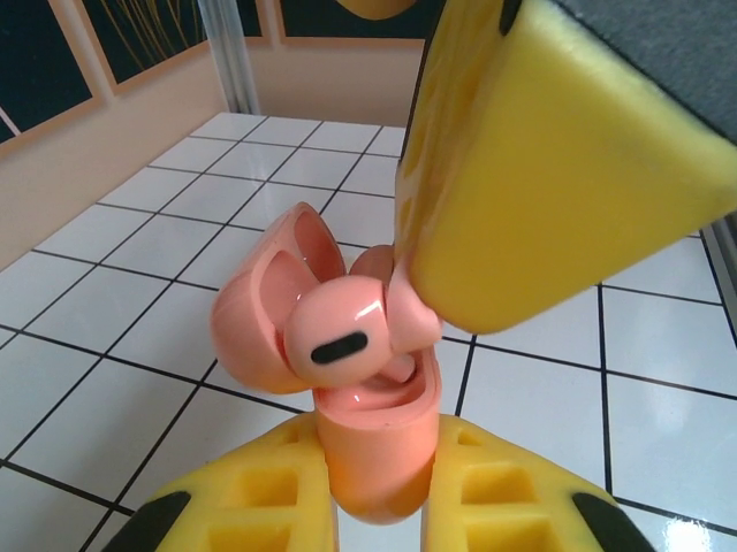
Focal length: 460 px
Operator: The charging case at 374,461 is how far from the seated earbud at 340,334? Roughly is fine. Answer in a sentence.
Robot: I get 23 mm.
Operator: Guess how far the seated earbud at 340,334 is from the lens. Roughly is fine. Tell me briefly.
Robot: Close to 63 mm.
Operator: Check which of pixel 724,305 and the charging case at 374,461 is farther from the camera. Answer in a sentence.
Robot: Pixel 724,305 is further.
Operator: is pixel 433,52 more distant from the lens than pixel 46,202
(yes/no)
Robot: No.
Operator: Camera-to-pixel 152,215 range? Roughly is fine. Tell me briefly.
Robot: Approximately 555 mm.
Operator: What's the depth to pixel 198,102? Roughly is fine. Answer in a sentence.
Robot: It's 738 mm away.
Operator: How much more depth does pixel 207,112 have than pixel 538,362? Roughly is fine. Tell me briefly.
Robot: 405 mm.
